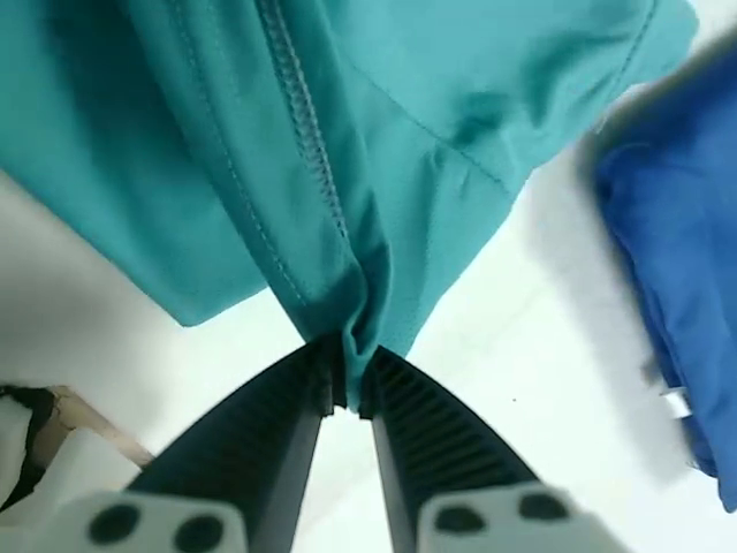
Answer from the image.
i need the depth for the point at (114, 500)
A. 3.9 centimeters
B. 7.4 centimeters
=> B
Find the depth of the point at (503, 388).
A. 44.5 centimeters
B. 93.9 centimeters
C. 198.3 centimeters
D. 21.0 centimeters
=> D
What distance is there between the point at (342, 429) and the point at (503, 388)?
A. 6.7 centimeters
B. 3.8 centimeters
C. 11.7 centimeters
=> A
